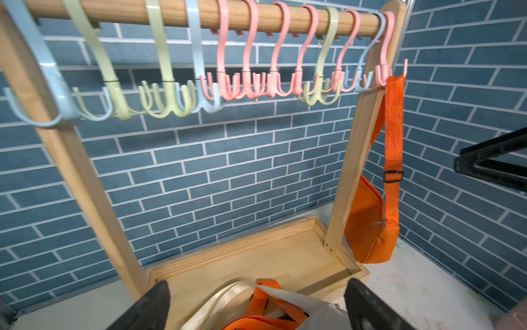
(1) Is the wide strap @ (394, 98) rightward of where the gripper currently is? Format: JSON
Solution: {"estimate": true}
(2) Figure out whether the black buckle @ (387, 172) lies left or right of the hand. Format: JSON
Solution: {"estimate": "right"}
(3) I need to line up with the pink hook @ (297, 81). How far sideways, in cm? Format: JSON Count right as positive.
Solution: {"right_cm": 6.4}
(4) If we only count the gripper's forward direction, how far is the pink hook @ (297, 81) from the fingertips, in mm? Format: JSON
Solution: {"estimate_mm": 266}
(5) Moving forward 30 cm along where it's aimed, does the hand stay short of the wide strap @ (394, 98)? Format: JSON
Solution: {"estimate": false}
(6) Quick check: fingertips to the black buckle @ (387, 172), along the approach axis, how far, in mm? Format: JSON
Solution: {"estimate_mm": 234}
